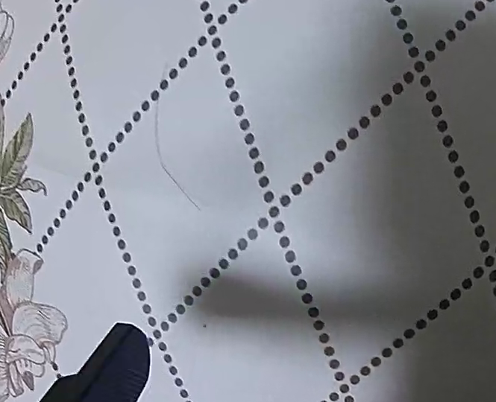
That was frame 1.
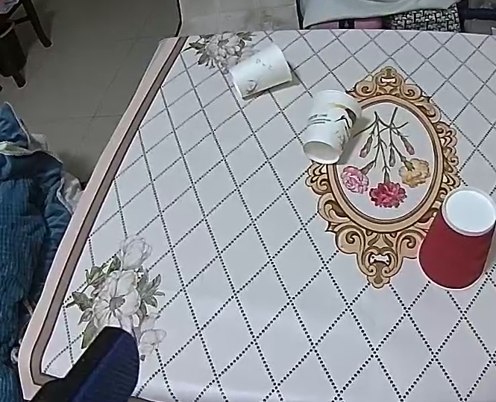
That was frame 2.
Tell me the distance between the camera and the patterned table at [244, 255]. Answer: 23.3 inches.
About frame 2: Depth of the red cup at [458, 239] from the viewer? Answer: 17.6 inches.
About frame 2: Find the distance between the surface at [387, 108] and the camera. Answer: 27.8 inches.
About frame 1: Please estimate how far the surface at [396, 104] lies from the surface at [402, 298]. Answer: 2.4 inches.
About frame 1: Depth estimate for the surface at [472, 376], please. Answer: 5.1 inches.
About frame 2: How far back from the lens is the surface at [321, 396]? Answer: 18.2 inches.
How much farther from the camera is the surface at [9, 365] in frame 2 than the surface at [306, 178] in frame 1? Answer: 31.7 inches.
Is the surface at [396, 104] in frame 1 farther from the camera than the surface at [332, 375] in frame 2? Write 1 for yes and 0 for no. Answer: 0
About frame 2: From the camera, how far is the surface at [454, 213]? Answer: 17.8 inches.
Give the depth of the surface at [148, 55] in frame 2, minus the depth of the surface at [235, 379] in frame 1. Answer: 83.1 inches.
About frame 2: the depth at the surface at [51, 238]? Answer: 43.7 inches.
